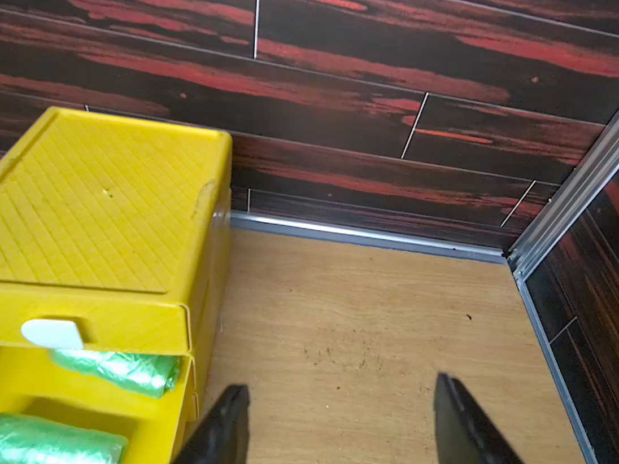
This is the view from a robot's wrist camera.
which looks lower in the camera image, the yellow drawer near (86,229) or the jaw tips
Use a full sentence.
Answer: The jaw tips are lower in the camera image.
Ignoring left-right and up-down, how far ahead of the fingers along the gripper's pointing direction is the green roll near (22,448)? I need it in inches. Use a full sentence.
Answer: The axial distance from the jaws to the green roll near (22,448) is 4.3 inches.
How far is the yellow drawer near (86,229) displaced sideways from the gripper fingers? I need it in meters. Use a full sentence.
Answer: Lining my fingers up with the yellow drawer near (86,229) takes a sideways move of 0.198 meters left.
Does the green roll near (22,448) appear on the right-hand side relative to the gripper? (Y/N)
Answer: N
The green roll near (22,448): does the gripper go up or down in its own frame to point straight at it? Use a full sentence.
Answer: In the gripper's own frame, the vertical direction toward the green roll near (22,448) is down.
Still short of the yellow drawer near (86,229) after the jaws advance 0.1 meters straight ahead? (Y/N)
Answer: Y
